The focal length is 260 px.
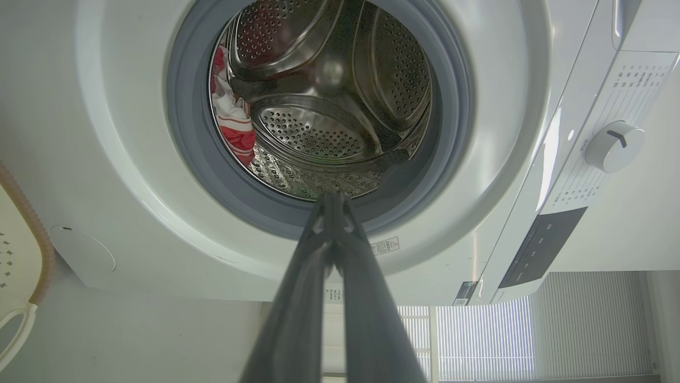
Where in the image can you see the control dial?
[614,146]

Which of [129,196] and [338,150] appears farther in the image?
[338,150]

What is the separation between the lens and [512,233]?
0.360 m

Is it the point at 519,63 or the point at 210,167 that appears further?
the point at 210,167

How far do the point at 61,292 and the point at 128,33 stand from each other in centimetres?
50.0

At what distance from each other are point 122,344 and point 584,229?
0.949m

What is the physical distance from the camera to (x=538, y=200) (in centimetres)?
33.1

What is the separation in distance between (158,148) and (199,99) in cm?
8.1

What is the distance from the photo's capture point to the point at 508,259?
15.28 inches

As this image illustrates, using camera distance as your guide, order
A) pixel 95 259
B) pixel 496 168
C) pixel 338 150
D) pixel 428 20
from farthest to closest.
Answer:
1. pixel 338 150
2. pixel 95 259
3. pixel 496 168
4. pixel 428 20

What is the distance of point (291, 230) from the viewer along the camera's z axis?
390 mm

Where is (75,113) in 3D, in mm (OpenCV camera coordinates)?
(-297, -82, 288)

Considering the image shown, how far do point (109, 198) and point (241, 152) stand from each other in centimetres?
20.4

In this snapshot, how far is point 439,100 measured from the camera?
0.926ft

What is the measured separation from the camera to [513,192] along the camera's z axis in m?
0.325

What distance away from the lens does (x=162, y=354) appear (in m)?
0.733

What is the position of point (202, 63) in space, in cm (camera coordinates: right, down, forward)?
(-15.1, -13.7, 29.3)

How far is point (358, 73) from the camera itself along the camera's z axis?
0.642 meters
